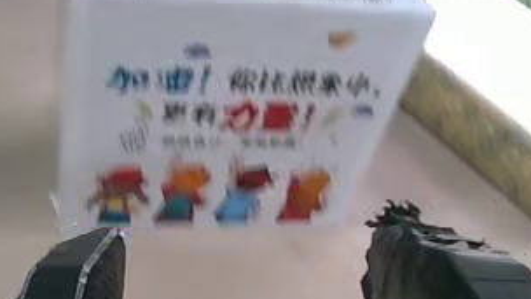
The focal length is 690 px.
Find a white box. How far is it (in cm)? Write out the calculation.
Pixel: (245, 34)
Endpoints: (64, 53), (415, 59)
Apparent span = √((415 - 64)² + (59 - 53)²) = 351 px
Actual span ≈ 17.3 cm
Depth = focal length × actual span / apparent span = 690 × 17.3 / 351 = 34.0 cm
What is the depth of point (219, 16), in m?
0.32
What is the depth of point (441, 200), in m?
0.44
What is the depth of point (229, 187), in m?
0.38
